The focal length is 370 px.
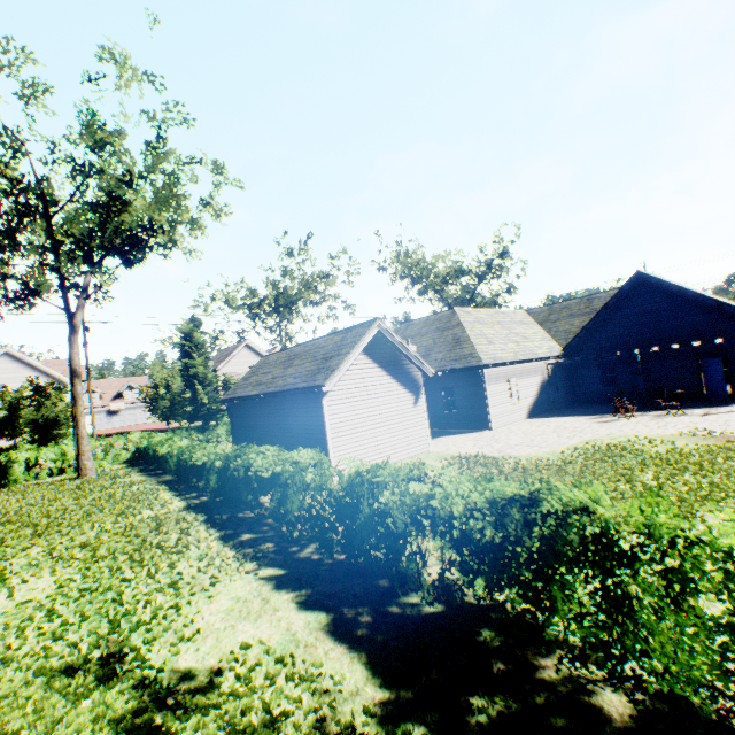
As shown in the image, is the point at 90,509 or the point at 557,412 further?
the point at 557,412

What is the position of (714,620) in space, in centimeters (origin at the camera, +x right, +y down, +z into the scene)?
(254, 185, 269)

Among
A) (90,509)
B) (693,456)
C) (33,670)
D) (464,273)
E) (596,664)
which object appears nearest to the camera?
(596,664)

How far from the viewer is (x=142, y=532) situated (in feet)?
29.5

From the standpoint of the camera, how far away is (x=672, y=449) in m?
11.4

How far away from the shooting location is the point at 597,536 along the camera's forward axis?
342 centimetres

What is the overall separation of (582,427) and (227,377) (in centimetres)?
3761

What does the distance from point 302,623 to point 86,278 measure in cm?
2652

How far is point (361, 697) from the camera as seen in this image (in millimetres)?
3822

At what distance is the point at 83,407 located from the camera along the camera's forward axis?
21203mm

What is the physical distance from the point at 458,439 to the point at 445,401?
433cm

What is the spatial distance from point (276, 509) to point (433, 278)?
41.3 metres

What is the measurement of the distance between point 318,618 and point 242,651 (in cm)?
109

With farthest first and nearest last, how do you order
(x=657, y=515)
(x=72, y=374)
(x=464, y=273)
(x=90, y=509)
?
(x=464, y=273)
(x=72, y=374)
(x=90, y=509)
(x=657, y=515)

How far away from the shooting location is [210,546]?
801 cm

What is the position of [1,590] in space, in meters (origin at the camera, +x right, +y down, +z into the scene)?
(-6.03, 3.68, 6.06)

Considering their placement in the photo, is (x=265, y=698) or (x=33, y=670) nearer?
(x=265, y=698)

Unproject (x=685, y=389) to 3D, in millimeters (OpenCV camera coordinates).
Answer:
(17997, 1269, 20828)

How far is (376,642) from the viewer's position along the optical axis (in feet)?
15.2

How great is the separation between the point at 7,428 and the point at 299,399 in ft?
107

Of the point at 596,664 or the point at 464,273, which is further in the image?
the point at 464,273

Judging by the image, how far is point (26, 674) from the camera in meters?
4.20

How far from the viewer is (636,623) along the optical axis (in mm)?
3000
